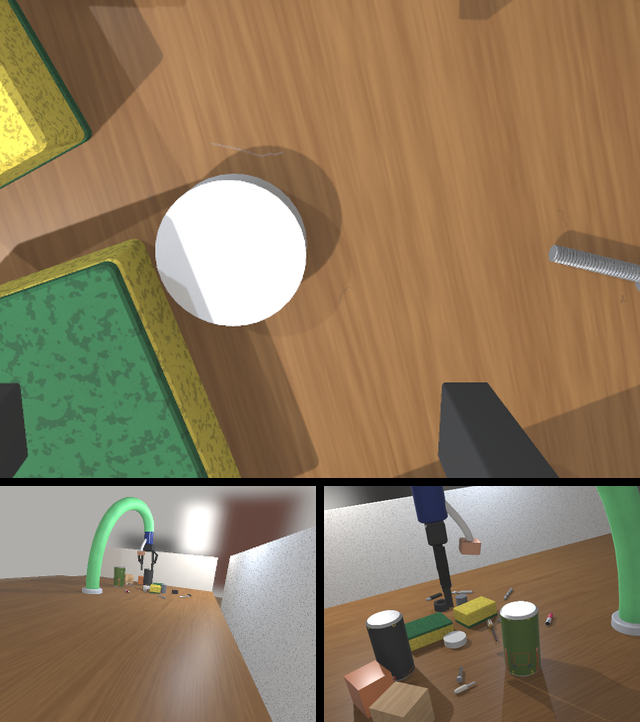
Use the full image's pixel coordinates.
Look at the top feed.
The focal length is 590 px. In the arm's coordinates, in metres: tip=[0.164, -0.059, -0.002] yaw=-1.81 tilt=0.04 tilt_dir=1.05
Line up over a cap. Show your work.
Cap: at (231, 249)
Where the gripper would land: (272, 257)
Offset right in the image ≈ -0.013 m
Offset up in the image ≈ 0.002 m
Image right, in the arm's axes = (cos(yaw), sin(yaw)) = (cos(-1.81), sin(-1.81)) = (-0.237, -0.972)
Image up, in the arm's axes = (-sin(yaw), cos(yaw)) = (0.972, -0.237)
Move = offset right * image right + offset up * image up = -0.013 * (-0.237, -0.972) + 0.002 * (0.972, -0.237) = (0.005, 0.012) m
Goal = tip + move = (0.164, -0.059) + (0.005, 0.012) = (0.169, -0.047) m
Length of the move = sqrt(0.005^2 + 0.012^2) = 0.013 m
Lined up before the move (within 0.02 m)? 0.013 < 0.02, so yes
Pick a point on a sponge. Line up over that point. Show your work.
Sponge: at (88, 371)
Where the gripper would land: (272, 257)
Offset right in the image ≈ -0.056 m
Offset up in the image ≈ -0.031 m
Image right, in the arm's axes = (cos(yaw), sin(yaw)) = (cos(-1.81), sin(-1.81)) = (-0.237, -0.972)
Image up, in the arm's axes = (-sin(yaw), cos(yaw)) = (0.972, -0.237)
Move = offset right * image right + offset up * image up = -0.056 * (-0.237, -0.972) + (-0.031) * (0.972, -0.237) = (-0.017, 0.062) m
Goal = tip + move = (0.164, -0.059) + (-0.017, 0.062) = (0.147, 0.003) m
Length of the move = sqrt((-0.017)^2 + 0.062^2) = 0.064 m
Lined up before the move (within 0.02 m)? 0.064 >= 0.02, so no
